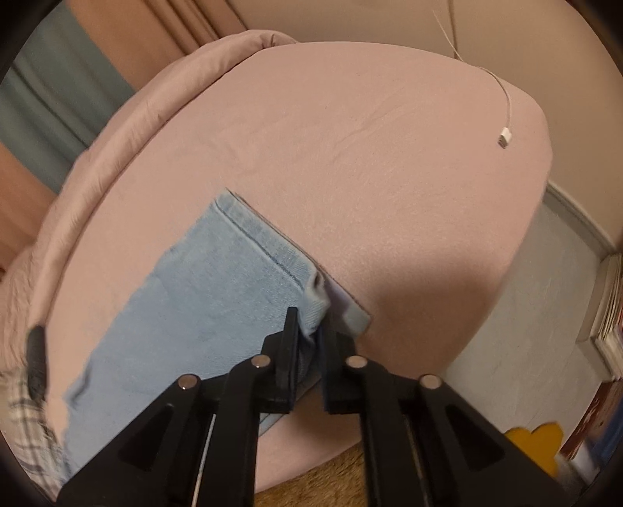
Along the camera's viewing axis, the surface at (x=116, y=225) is 0.319 meters out.
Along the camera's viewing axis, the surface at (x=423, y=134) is 0.155 meters out.
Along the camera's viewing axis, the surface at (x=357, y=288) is 0.127 meters out.
